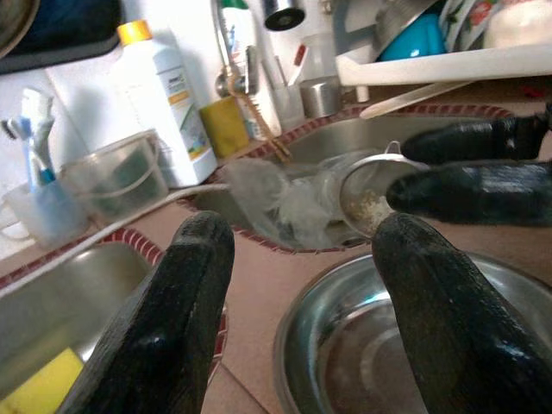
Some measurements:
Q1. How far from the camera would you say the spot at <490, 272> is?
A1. Its depth is about 7.8 in.

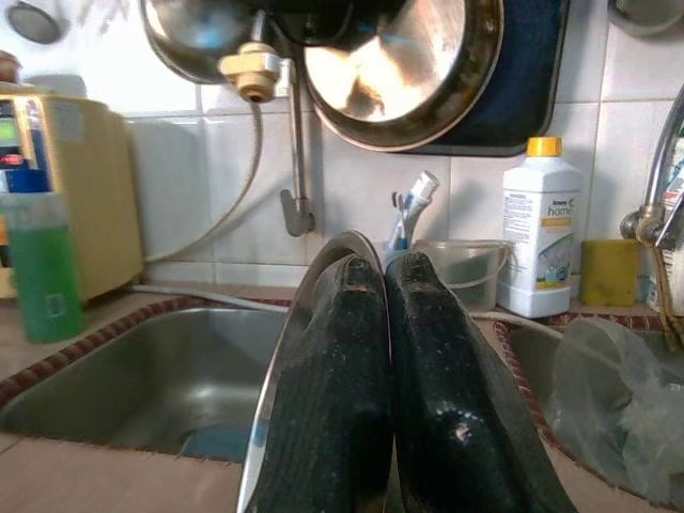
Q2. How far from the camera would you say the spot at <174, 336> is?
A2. Its depth is about 24.2 in.

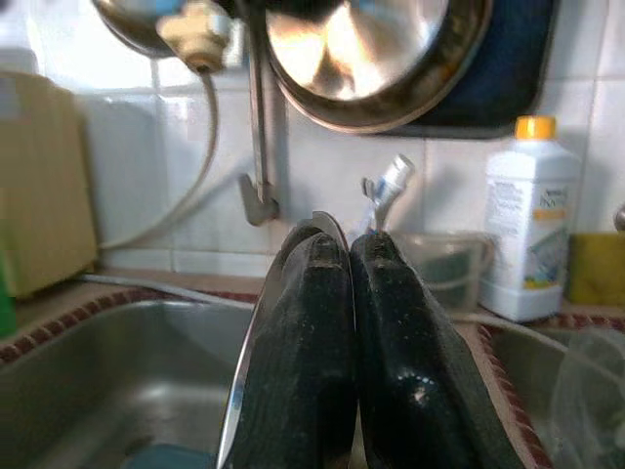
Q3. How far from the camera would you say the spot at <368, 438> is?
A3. Its depth is about 2.5 in.

